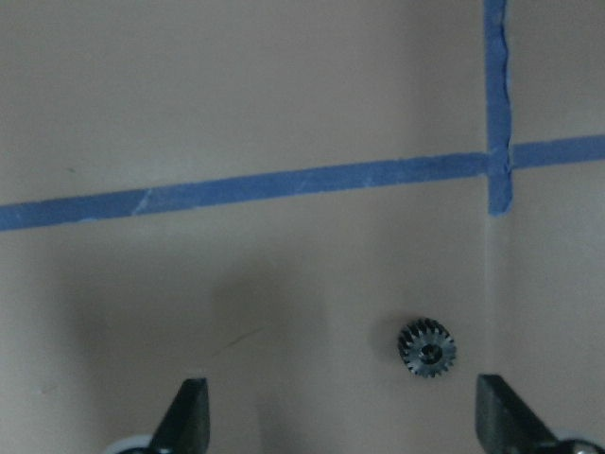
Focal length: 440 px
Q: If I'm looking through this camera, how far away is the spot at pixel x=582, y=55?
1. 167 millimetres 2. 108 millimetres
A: 1
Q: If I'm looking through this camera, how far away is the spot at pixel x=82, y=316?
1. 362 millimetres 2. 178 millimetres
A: 2
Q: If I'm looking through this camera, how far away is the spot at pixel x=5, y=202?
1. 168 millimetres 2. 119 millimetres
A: 1
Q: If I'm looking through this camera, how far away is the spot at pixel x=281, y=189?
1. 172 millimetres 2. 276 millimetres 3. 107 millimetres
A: 1
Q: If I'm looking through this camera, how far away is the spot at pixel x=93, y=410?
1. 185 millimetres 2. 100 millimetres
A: 1
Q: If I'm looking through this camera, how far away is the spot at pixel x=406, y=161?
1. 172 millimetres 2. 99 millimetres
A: 1
